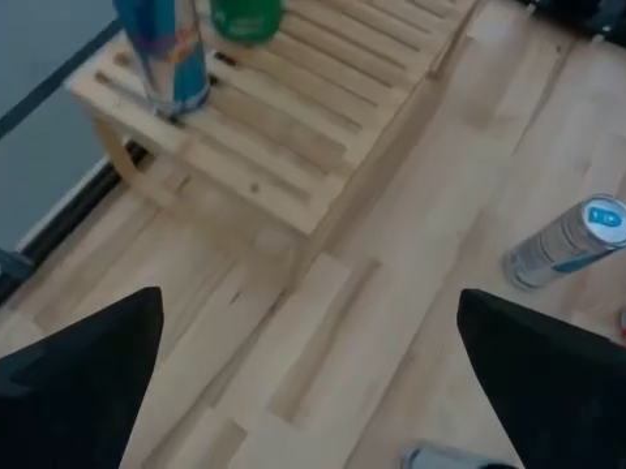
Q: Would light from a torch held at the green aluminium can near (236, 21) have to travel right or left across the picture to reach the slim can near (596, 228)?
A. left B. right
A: B. right
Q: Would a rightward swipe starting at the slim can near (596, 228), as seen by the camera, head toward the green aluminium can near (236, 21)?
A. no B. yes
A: A. no
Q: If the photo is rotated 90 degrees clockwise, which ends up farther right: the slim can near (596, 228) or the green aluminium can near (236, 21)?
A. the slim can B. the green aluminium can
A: B. the green aluminium can
